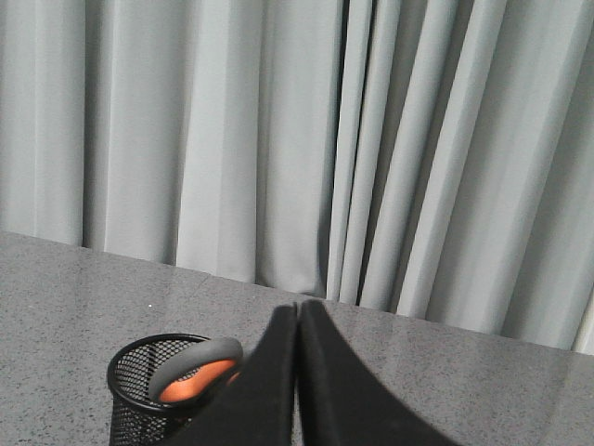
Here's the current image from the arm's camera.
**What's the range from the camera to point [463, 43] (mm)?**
Roughly 642mm

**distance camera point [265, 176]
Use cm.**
Roughly 71.8cm

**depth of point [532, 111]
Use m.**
Roughly 0.651m

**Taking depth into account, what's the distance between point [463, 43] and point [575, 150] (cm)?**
Roughly 22.7cm

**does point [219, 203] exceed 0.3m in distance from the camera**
Yes

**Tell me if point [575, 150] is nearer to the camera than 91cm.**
Yes

